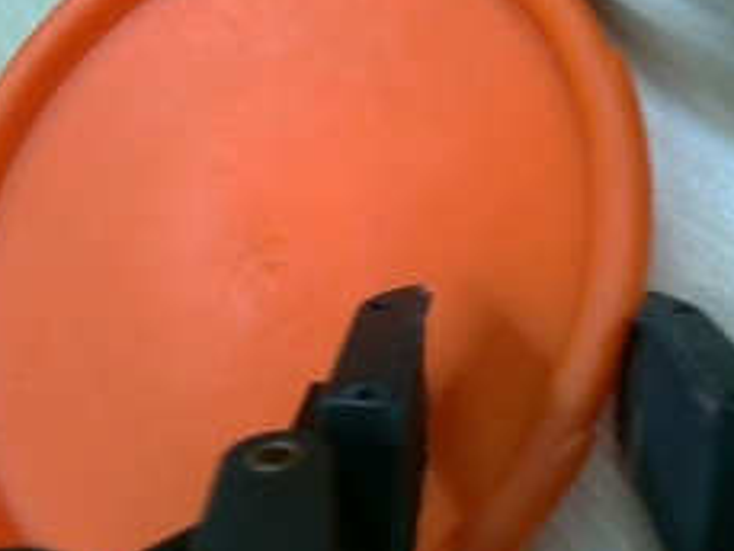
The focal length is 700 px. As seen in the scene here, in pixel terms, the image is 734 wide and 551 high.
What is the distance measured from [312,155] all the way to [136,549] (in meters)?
0.077

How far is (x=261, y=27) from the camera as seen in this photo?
0.487 ft

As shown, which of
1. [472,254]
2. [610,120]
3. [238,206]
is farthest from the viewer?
[238,206]

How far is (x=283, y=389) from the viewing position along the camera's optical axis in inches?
4.79

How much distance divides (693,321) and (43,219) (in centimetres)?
13.6

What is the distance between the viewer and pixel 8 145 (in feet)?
0.535

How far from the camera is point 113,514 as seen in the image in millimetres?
133

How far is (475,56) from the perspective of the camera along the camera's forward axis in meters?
0.123

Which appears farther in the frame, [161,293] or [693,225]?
[161,293]

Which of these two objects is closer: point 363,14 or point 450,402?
point 450,402

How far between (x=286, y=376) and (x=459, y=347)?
35 millimetres

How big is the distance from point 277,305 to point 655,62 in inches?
3.28

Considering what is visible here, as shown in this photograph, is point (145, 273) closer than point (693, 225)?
No

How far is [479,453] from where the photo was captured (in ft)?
0.320

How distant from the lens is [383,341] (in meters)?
0.083

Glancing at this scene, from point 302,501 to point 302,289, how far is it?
2.94 inches

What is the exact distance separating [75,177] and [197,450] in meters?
0.067

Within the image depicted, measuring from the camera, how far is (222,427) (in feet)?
0.434

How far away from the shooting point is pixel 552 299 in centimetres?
10.8

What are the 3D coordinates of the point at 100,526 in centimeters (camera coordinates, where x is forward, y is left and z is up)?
(13.3, 4.8, -4.6)

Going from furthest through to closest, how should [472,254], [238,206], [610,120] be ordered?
[238,206]
[472,254]
[610,120]

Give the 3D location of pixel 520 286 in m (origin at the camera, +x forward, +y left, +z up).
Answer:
(0.112, -0.025, -0.002)

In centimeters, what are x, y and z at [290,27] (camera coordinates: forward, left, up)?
(14.5, 1.5, 5.0)
